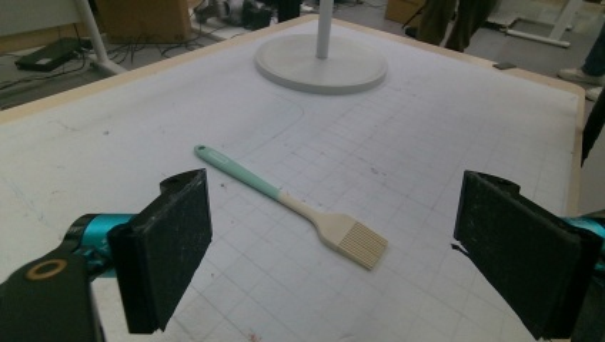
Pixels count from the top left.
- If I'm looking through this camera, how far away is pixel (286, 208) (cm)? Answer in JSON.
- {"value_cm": 26.3}
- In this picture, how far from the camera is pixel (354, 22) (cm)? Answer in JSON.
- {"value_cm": 258.1}
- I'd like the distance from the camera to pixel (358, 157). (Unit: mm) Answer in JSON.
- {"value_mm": 321}
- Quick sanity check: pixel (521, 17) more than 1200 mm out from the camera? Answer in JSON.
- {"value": true}
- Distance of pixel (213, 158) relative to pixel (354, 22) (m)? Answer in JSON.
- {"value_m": 2.648}
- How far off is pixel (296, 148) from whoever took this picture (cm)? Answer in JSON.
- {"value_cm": 32.5}
